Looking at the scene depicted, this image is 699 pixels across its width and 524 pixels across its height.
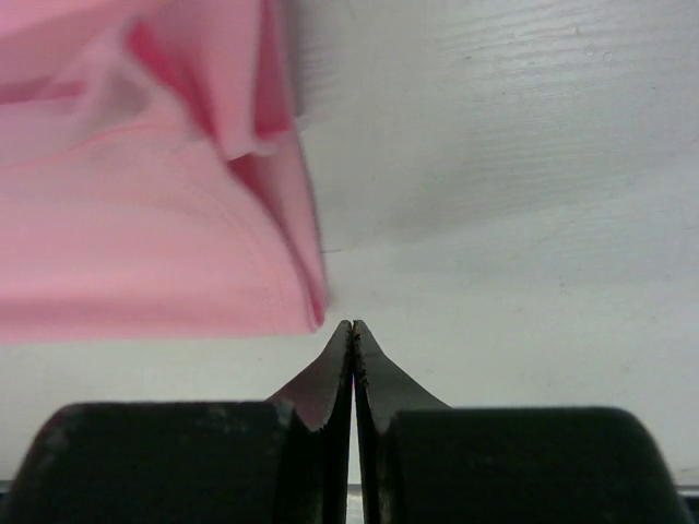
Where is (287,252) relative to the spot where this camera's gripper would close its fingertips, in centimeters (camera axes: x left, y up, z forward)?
(2.6, 2.4, 1.9)

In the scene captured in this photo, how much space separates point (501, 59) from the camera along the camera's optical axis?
4.50 inches

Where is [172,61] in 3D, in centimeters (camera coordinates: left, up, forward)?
(4.5, 5.1, 10.4)

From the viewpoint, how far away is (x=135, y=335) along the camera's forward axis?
0.656ft

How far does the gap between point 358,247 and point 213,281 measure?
67 mm

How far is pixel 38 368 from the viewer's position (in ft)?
0.852

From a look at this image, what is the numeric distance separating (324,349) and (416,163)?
67 millimetres

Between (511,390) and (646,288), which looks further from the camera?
(511,390)

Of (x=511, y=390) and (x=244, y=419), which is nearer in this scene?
(x=244, y=419)

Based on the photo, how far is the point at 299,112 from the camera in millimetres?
130

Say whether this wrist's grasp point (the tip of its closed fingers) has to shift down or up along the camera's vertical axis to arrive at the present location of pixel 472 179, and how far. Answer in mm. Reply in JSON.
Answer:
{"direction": "up", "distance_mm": 47}

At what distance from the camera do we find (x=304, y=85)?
0.405 ft

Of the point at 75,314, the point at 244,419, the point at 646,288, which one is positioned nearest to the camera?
the point at 244,419

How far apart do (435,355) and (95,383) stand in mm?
213

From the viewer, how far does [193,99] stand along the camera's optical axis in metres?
0.107

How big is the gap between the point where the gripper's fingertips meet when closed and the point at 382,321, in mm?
54

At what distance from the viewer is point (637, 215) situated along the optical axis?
14.8 centimetres

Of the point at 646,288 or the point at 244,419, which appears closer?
the point at 244,419

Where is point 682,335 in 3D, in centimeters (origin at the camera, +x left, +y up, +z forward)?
(-14.7, -3.0, 19.3)

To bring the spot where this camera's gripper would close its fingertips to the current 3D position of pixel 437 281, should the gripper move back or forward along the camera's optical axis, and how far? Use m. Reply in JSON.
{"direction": "forward", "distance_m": 0.029}

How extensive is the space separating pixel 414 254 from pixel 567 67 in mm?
81

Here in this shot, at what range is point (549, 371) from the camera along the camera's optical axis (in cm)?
22.2

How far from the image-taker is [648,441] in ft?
0.107

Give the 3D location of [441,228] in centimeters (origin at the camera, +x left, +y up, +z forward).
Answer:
(-3.1, 1.5, 15.8)

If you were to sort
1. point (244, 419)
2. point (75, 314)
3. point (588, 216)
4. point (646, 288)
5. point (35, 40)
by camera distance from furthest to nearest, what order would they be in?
point (75, 314)
point (646, 288)
point (588, 216)
point (35, 40)
point (244, 419)

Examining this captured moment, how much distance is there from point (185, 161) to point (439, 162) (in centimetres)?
7.9

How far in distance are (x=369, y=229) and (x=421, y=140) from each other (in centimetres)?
4.1
